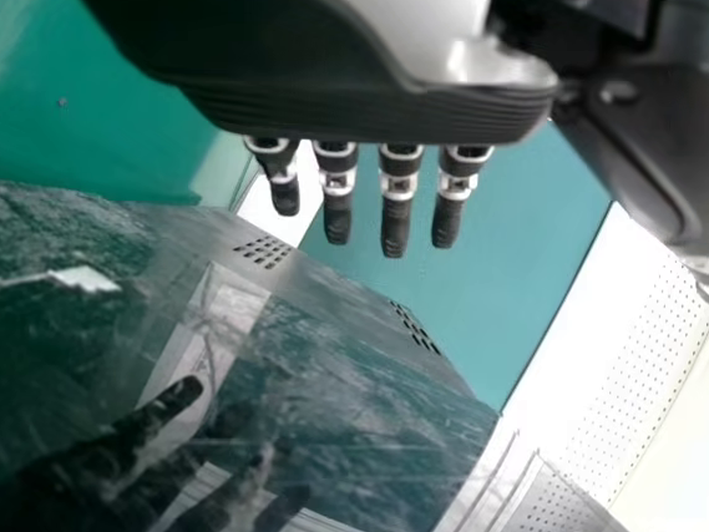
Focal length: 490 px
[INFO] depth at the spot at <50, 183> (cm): 19.7
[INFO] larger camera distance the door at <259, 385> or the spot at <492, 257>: spot at <492, 257>
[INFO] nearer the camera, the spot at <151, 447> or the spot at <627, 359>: spot at <151, 447>
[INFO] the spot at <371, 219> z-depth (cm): 68.3
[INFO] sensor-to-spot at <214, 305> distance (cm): 17.6
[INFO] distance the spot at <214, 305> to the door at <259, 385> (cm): 5.4
